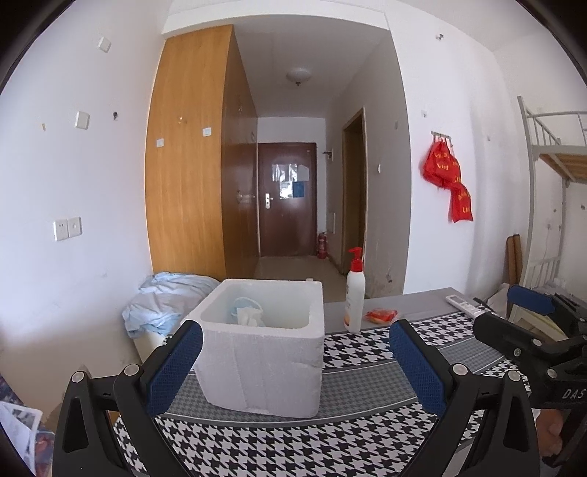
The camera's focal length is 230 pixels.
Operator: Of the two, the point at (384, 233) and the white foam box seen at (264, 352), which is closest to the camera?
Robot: The white foam box seen at (264, 352).
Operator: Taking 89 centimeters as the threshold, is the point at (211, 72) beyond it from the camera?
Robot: Yes.
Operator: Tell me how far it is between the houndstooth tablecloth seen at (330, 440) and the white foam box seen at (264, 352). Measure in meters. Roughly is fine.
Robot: 0.17 meters.
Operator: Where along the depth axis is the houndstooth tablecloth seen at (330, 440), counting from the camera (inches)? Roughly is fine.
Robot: 9 inches.
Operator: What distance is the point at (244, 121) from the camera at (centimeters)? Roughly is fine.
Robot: 216 centimeters.
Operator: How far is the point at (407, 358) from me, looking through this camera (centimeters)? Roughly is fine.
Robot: 9 centimeters.
